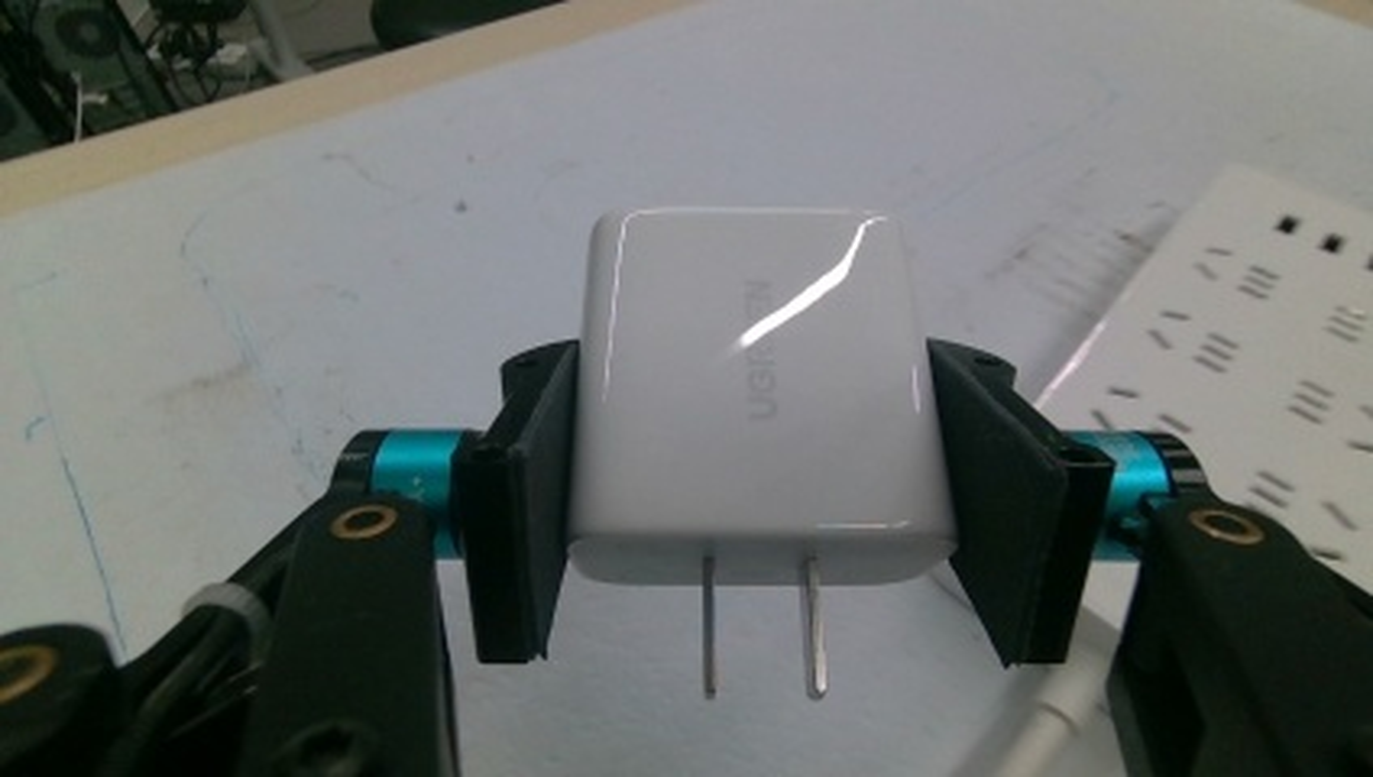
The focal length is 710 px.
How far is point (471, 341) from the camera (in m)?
0.233
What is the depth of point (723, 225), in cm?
11.3
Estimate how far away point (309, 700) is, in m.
0.050
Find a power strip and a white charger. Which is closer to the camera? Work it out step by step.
Power strip: pixel (1222, 360), depth: about 20.2 cm
White charger: pixel (759, 477), depth: about 8.9 cm
Depths: 8.9 < 20.2
Closer: white charger
